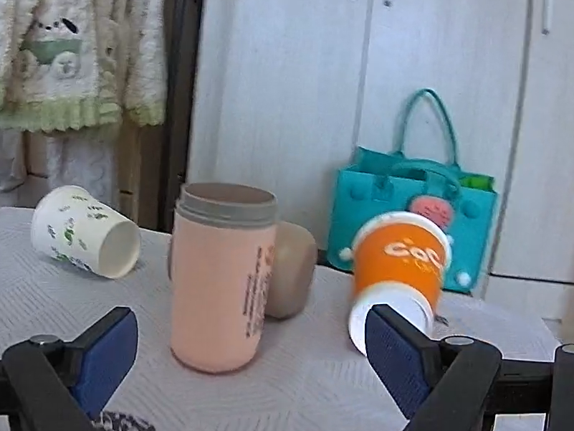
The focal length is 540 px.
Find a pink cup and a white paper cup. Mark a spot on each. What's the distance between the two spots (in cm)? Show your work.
Pink cup: pixel (224, 226), depth ≈ 29.7 cm
White paper cup: pixel (77, 229), depth ≈ 42.5 cm
Offset in the image plane ≈ 12.7 cm
Depth offset = 42.5 - 29.7 = 12.8 cm
Straight-line distance = √(offset in the image plane² + depth offset²) = √(12.7² + 12.8²) = 18.0 cm
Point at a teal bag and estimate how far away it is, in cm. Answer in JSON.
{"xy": [379, 183], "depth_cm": 90.2}
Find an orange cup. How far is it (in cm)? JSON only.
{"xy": [403, 254], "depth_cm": 39.6}
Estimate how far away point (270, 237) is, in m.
0.31
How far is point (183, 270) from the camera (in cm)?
31.6
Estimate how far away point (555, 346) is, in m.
0.40
